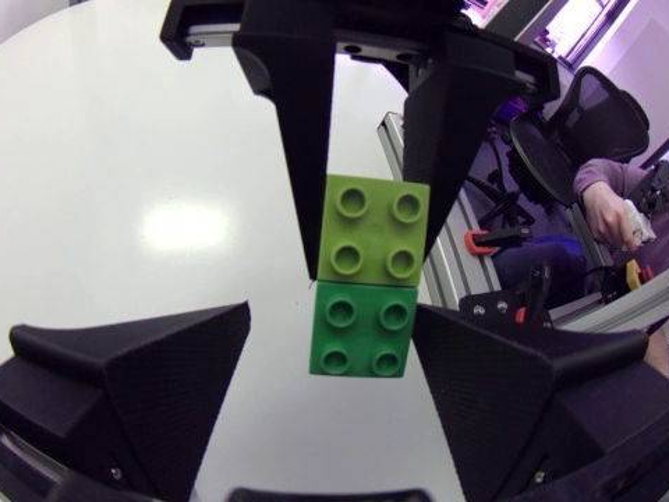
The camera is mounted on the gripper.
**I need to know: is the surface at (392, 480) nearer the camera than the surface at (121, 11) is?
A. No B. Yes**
B

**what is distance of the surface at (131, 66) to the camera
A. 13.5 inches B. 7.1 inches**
A

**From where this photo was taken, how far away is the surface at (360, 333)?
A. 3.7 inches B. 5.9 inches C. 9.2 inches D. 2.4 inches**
A

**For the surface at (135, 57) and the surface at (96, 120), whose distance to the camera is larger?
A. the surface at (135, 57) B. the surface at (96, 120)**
A

